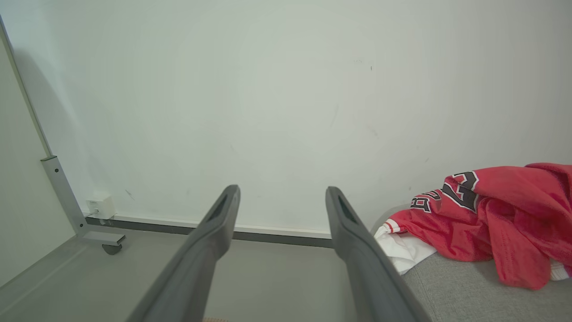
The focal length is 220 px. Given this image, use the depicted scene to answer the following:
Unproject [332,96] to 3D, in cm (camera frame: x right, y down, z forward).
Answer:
(12.5, -22.1, 59.2)

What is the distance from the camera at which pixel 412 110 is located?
1.868ft

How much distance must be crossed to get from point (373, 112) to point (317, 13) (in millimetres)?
280

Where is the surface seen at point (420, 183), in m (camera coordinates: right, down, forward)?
(0.400, 0.014, 0.648)

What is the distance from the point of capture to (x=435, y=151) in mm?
602

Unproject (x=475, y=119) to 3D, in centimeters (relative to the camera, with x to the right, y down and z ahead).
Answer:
(48.9, -15.4, 54.9)

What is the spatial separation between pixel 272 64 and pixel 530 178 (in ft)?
1.84

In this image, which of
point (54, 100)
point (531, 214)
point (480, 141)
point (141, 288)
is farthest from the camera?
point (54, 100)

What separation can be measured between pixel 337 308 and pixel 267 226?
0.35m

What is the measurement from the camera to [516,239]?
0.783ft

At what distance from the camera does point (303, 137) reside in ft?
2.14

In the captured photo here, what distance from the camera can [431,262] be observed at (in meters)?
0.30

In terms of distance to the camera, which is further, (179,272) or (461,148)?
(461,148)

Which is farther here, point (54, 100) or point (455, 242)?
point (54, 100)

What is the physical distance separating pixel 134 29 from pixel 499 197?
900 mm

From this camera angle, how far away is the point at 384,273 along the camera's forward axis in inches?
2.60

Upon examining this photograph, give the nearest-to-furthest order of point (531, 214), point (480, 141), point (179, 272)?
1. point (179, 272)
2. point (531, 214)
3. point (480, 141)

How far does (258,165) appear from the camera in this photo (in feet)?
2.36

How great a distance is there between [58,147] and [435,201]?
1260 mm

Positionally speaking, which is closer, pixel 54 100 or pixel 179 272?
pixel 179 272

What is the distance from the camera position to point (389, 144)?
2.020 feet

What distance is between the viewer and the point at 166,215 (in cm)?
88.2

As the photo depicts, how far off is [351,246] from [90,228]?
1.09 metres
